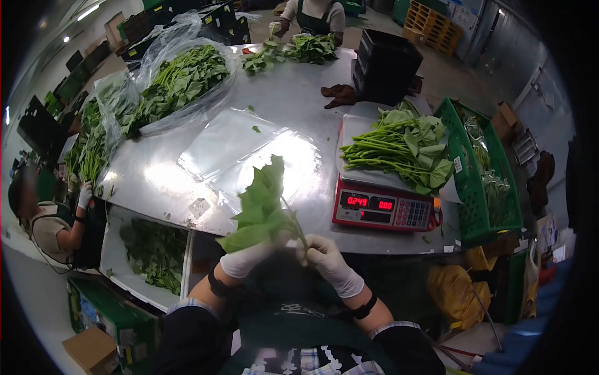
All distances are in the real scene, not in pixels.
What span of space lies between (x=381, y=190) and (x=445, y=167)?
18.0cm

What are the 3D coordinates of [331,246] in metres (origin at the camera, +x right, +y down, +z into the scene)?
(0.077, 0.112, 0.334)

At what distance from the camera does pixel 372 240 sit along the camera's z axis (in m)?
0.483

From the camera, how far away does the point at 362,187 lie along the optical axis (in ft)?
1.479

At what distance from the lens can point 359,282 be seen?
1.088ft

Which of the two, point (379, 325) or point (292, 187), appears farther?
point (292, 187)

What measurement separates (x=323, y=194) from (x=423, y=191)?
28.2 centimetres

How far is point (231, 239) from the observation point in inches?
8.27

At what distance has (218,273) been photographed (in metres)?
0.308

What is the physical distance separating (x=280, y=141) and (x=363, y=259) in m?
0.573

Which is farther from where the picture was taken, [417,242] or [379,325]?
[417,242]

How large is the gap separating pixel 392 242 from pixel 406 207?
11.1 centimetres

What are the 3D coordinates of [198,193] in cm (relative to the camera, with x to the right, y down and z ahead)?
(-28.2, 2.7, 55.3)

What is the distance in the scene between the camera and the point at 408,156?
0.395m

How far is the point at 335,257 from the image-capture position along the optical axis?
12.51 inches

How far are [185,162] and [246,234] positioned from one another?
1.701 feet

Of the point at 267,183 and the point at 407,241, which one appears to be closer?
the point at 267,183

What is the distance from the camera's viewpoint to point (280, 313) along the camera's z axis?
32.2 cm

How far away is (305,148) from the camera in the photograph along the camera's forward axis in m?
0.599

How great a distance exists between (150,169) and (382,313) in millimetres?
872

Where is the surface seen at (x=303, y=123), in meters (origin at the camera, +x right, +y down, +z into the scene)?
(0.050, -0.214, 0.641)

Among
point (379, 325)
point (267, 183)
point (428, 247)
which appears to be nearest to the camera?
point (267, 183)

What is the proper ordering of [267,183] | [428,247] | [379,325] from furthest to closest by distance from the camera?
[428,247] → [379,325] → [267,183]
